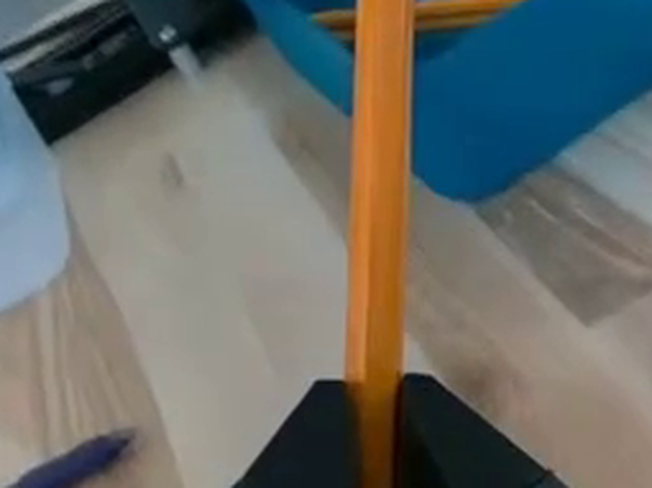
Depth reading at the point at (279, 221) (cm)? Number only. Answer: 33.7
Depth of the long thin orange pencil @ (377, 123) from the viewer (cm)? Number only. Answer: 11.0
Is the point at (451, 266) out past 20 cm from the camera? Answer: yes
